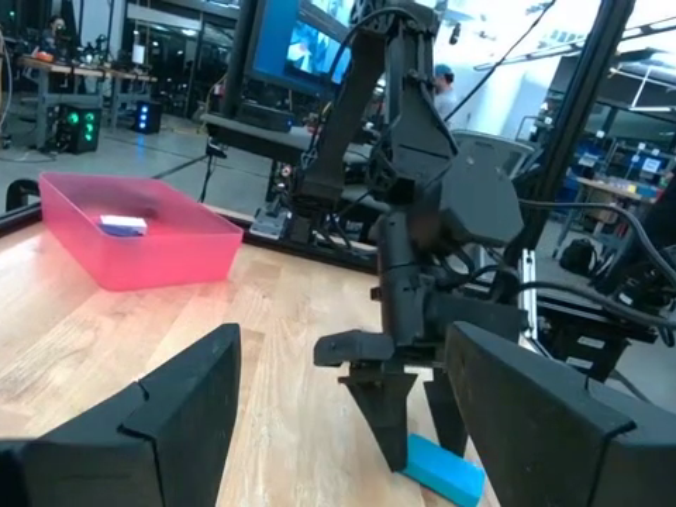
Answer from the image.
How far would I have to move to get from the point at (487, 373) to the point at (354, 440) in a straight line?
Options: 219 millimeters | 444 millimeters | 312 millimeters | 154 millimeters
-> 312 millimeters
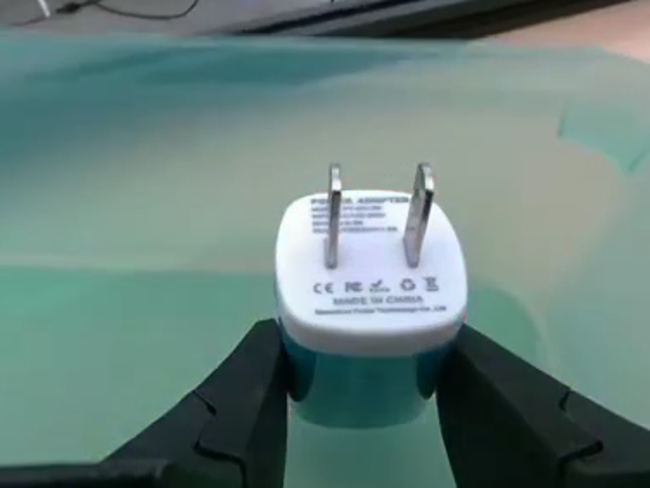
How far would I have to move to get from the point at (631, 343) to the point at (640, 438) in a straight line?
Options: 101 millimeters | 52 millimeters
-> 101 millimeters
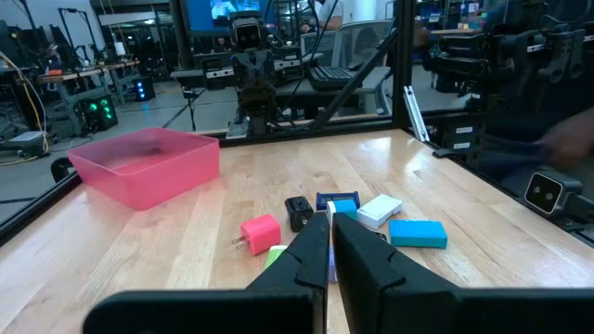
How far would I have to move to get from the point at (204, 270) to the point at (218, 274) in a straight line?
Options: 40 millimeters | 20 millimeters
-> 20 millimeters
